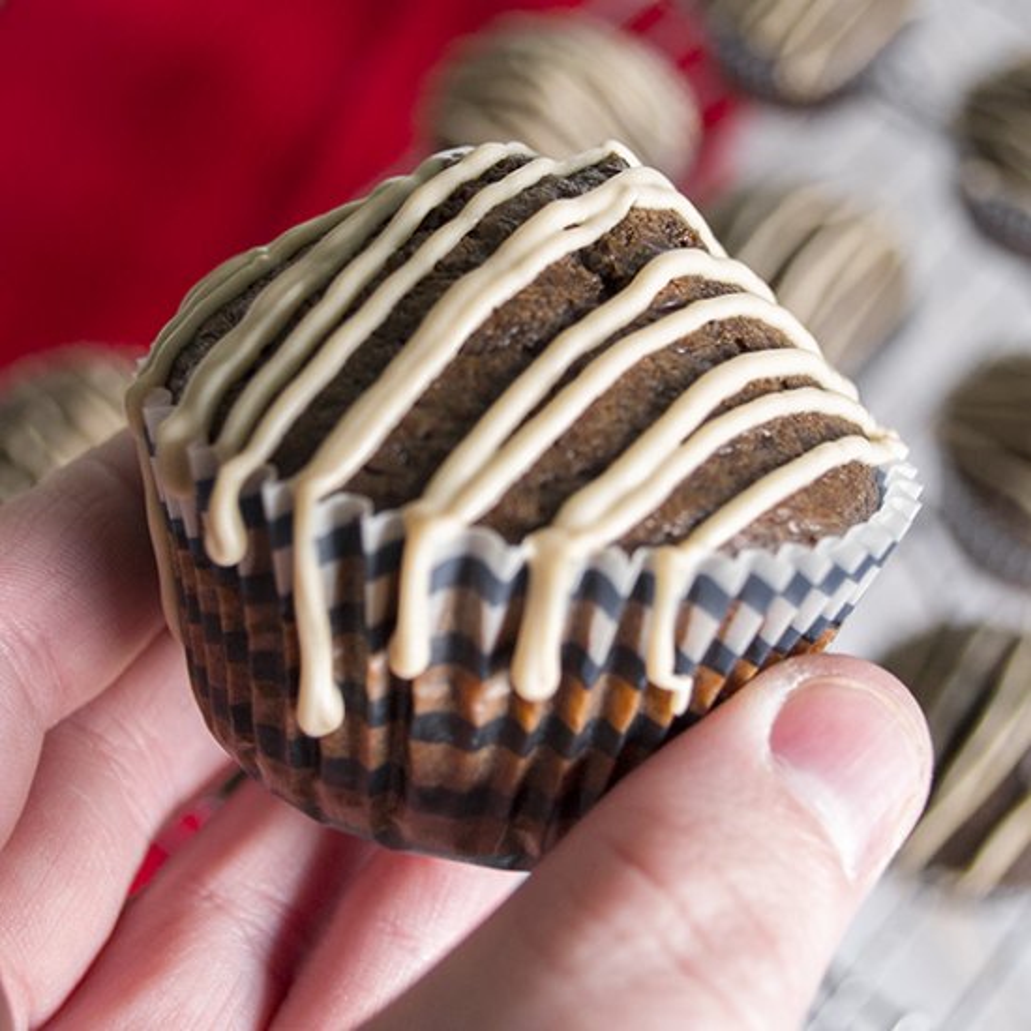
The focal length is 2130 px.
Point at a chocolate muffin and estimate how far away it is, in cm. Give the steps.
Location: (495, 493)
Opposite edges: (169, 612), (838, 375)
Size in pixels = √((838 - 169)² + (612 - 375)²) = 710 px
True size ≈ 6.0 cm
Distance = focal length · true size / size in pixels = 2130 · 6.0 / 710 = 18.0 cm
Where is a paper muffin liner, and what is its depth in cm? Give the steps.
Location: (465, 696)
Opposite edges: (190, 673), (831, 634)
Size in pixels = √((831 - 190)² + (673 - 634)²) = 642 px
True size ≈ 5.5 cm
Distance = focal length · true size / size in pixels = 2130 · 5.5 / 642 = 18.2 cm
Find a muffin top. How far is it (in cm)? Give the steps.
Location: (512, 381)
Opposite edges: (152, 353), (895, 437)
Size in pixels = √((895 - 152)² + (437 - 353)²) = 748 px
True size ≈ 6.3 cm
Distance = focal length · true size / size in pixels = 2130 · 6.3 / 748 = 17.9 cm
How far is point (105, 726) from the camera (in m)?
0.250
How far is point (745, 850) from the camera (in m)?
0.173
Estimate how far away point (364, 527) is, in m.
0.169
